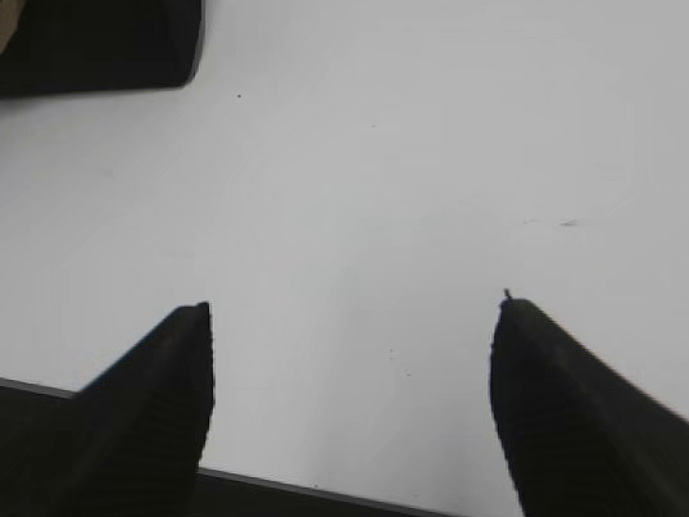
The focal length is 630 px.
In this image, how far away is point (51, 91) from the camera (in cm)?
42.9

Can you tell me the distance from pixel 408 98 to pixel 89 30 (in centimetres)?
21.3

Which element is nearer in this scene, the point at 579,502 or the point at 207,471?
the point at 579,502

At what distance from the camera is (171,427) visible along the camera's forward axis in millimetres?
98

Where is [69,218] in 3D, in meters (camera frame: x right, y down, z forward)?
(-0.165, -0.024, 0.386)

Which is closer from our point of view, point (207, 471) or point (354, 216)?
point (207, 471)

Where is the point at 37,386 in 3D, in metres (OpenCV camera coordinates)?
(-0.158, 0.066, 0.337)

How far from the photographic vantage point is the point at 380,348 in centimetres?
34.5

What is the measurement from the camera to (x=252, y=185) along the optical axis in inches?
15.70

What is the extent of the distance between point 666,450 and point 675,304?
32.5 cm

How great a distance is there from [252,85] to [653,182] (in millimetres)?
279

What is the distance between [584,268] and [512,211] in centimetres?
5.5

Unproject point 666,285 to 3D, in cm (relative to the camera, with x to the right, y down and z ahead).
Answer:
(18.7, 1.6, 36.5)

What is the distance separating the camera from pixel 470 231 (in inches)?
15.07

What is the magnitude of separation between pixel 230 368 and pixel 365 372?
7.1cm

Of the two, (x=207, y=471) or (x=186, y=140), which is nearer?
(x=207, y=471)

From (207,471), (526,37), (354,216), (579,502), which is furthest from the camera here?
(526,37)

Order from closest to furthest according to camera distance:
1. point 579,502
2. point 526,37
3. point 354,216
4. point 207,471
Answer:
point 579,502
point 207,471
point 354,216
point 526,37

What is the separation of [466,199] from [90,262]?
0.229 m

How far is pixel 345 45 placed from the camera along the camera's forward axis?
0.464 meters

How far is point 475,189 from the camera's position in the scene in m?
0.399

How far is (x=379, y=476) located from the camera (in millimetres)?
313

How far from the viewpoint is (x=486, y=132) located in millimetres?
422
